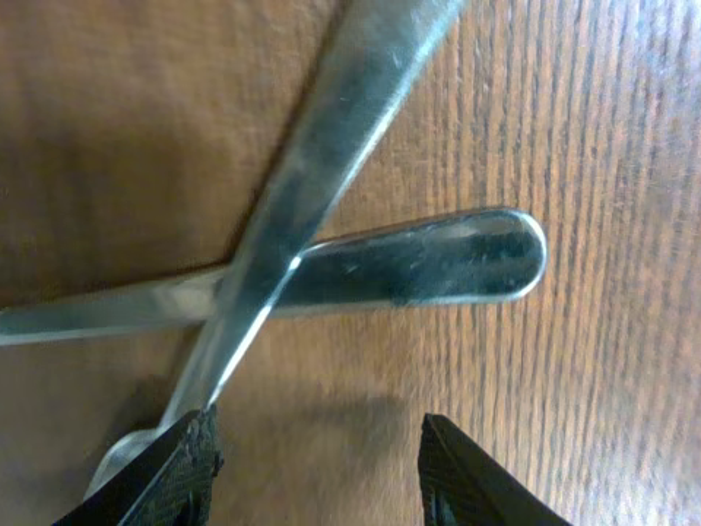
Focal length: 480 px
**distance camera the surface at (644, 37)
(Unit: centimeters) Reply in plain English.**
The camera sees the surface at (644, 37) at a depth of 8.0 cm.

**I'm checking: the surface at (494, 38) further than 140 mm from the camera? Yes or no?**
no

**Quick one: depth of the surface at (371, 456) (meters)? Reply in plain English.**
The distance between the lens and the surface at (371, 456) is 0.113 m.

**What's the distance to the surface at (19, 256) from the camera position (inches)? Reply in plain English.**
The depth of the surface at (19, 256) is 3.9 in.

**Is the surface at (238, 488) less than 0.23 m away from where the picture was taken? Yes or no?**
yes

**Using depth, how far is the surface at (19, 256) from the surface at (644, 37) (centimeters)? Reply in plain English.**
The surface at (644, 37) lies at a distance from the surface at (19, 256) of about 12.7 cm.

